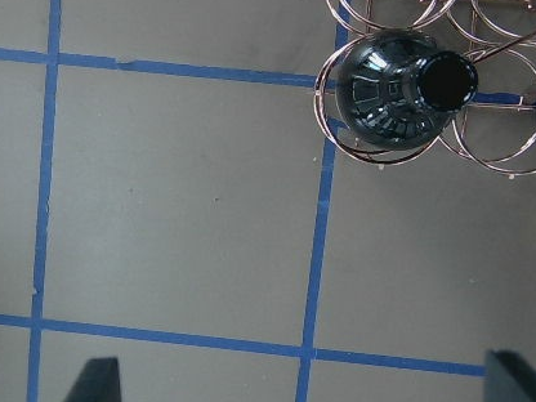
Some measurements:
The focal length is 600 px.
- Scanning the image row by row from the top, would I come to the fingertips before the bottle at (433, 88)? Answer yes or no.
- no
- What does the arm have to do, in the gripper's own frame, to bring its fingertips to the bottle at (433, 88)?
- right 63 millimeters / up 75 millimeters / forward 96 millimeters
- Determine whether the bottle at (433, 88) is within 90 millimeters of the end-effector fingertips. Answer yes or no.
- no
